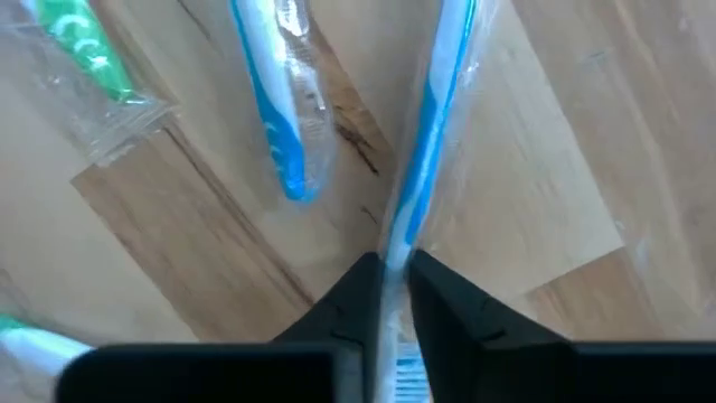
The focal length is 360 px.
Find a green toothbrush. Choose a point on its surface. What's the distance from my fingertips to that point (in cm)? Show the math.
Where the fingertips would meet: at (400, 263), depth ≈ 10.9 cm
Green toothbrush: at (68, 20), depth ≈ 8.9 cm
Ahead = object depth - fingertip depth = 8.9 - 10.9 = -2.0 cm
Right of the fingertips ≈ -8.4 cm
Down from the fingertips ≈ -6.4 cm
Distance = sqrt(ahead^2 + right^2 + down^2) = sqrt((-2.0)^2 + (-8.4)^2 + (-6.4)^2) = 10.7 cm
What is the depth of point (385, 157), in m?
0.095
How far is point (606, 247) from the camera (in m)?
0.101
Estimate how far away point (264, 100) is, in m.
0.088
